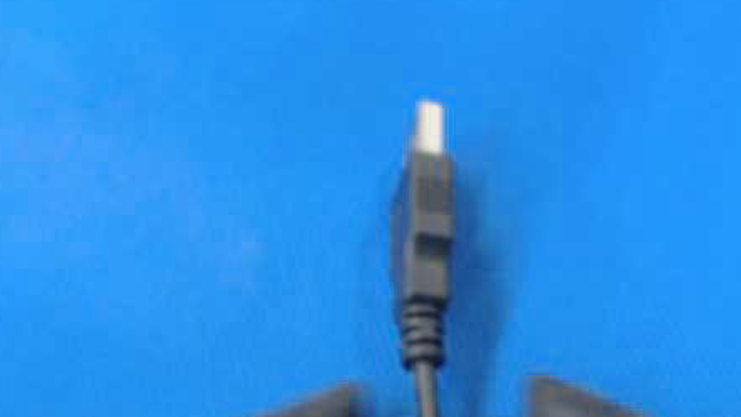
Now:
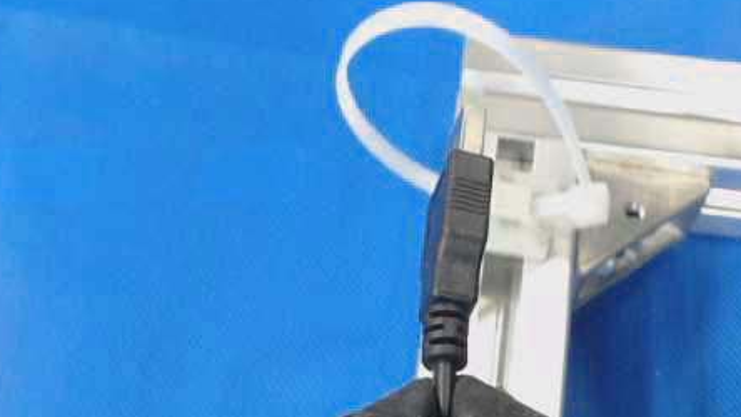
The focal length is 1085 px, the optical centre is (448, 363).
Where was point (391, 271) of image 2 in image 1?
out of view
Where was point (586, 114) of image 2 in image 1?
out of view
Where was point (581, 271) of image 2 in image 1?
out of view
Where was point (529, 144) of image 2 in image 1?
out of view
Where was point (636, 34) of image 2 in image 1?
out of view
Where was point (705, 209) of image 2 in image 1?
out of view
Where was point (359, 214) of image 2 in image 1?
out of view
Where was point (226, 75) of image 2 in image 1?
out of view
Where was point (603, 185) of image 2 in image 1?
out of view
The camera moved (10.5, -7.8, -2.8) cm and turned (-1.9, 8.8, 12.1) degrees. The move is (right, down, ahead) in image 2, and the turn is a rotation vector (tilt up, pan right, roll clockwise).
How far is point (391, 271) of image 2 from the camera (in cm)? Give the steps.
Match in image 1: out of view, so can't triangulate
Depth by eye: about 25.8 cm
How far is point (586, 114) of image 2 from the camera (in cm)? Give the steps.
Match in image 1: out of view, so can't triangulate
Depth by eye: about 24.3 cm
